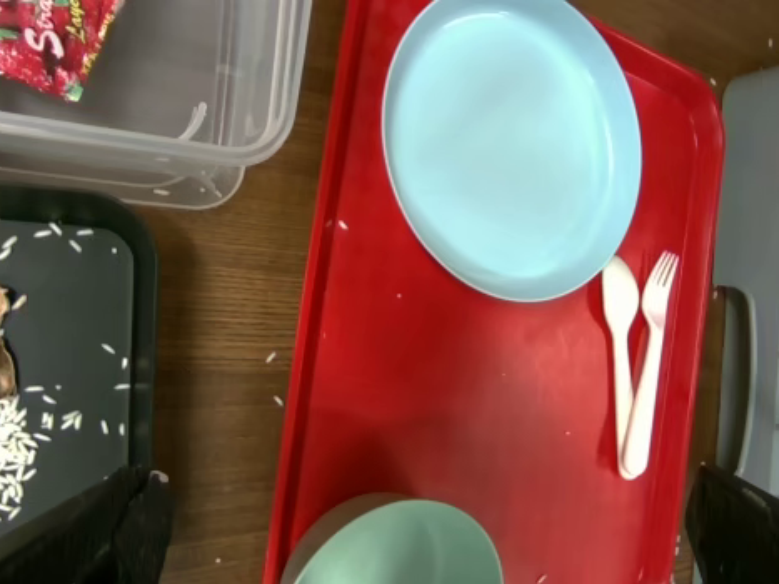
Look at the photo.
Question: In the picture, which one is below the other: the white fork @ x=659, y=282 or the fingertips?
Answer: In the picture, the fingertips are below the white fork @ x=659, y=282.

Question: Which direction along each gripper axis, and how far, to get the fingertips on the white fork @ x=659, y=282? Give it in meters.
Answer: In the end effector's own frame, reaching the white fork @ x=659, y=282 takes a move of 0.166 meters to the right, 0.086 meters down and 0.285 meters forward.

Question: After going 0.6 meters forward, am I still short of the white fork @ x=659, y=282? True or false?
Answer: false

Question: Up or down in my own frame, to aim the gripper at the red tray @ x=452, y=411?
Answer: In the end effector's frame, the vertical direction toward the red tray @ x=452, y=411 is down.

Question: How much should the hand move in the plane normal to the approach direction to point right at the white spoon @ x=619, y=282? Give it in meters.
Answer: Move 0.130 meters to the right and 0.078 meters down.

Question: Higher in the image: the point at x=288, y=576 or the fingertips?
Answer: In the image, the fingertips appear higher than the point at x=288, y=576.

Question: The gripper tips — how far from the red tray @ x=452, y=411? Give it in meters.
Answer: 0.228 meters, roughly.

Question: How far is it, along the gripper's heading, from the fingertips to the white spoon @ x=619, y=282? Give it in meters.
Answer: Around 0.267 meters forward.

